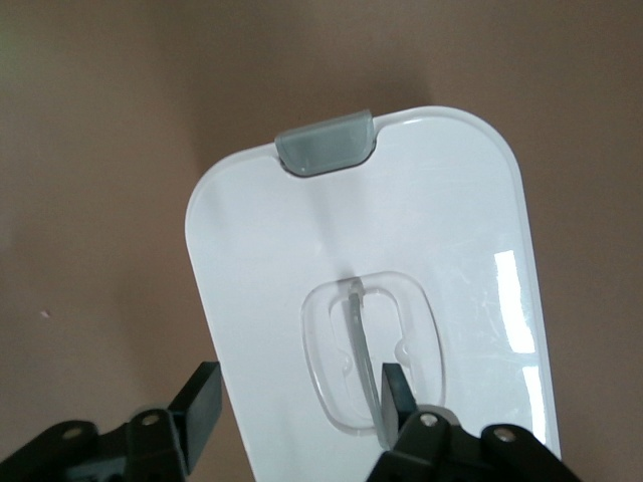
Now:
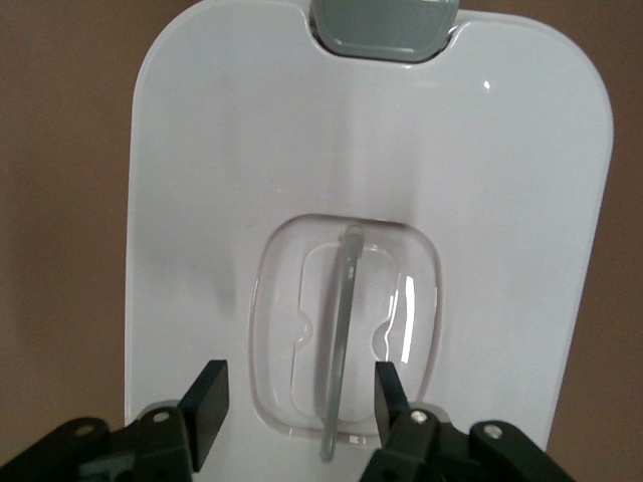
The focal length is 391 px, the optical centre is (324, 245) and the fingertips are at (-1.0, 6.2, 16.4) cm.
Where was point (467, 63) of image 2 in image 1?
[393, 153]
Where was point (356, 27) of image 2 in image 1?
[310, 156]
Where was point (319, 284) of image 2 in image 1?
[345, 328]
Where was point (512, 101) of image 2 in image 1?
[434, 168]
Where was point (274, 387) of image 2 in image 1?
[339, 403]
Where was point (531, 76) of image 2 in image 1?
[441, 147]
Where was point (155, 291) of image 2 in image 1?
[239, 361]
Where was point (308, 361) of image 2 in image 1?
[355, 381]
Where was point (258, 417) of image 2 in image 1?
[332, 426]
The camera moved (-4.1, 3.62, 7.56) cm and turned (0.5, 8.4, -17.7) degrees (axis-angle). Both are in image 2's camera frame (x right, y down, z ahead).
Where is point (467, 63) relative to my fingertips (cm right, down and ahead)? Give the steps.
Match in image 1: (393, 153)
Lens distortion: small
Without the rotation = (393, 153) rotated by (-0.5, -8.4, 17.7) degrees = (359, 174)
Shift in y = 174 - 63 = 111 px
Pixels from centre = 174 - 245 = -71 px
Depth = (focal length * move down - pixels from centre * move ahead) / shift = (391 * 3.62 - (-71) * 7.56) / 111 = (1415.42 - (-536.76)) / 111 = 1952.18 / 111 = 17.6 cm
Right of the camera = (x - centre x) * depth / focal length = (467 - 324) * 17.6 / 391 = 6.4 cm
Down from the camera = (y - centre y) * depth / focal length = (63 - 245) * 17.6 / 391 = -8.2 cm
From the fingertips = (right, down, depth) - fingertips = (6.4, -8.2, 17.6) - (-1.0, 6.2, 16.4) = (7.4, -14.4, 1.2) cm
Would closing now pinch that exact spot? no
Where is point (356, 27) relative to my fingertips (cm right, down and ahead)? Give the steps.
Match in image 1: (310, 156)
Lens distortion: small
Without the rotation = (310, 156) rotated by (-0.5, -8.4, 17.7) degrees = (281, 150)
Shift in y = 150 - 27 = 123 px
Pixels from centre = 150 - 245 = -95 px
Depth = (focal length * move down - pixels from centre * move ahead) / shift = (391 * 3.62 - (-95) * 7.56) / 123 = (1415.42 - (-718.2)) / 123 = 2133.62 / 123 = 17.3 cm
Right of the camera = (x - centre x) * depth / focal length = (356 - 324) * 17.3 / 391 = 1.4 cm
Down from the camera = (y - centre y) * depth / focal length = (27 - 245) * 17.3 / 391 = -9.6 cm
From the fingertips = (right, down, depth) - fingertips = (1.4, -9.6, 17.3) - (-1.0, 6.2, 16.4) = (2.4, -15.8, 0.9) cm
Would closing now pinch that exact spot? no
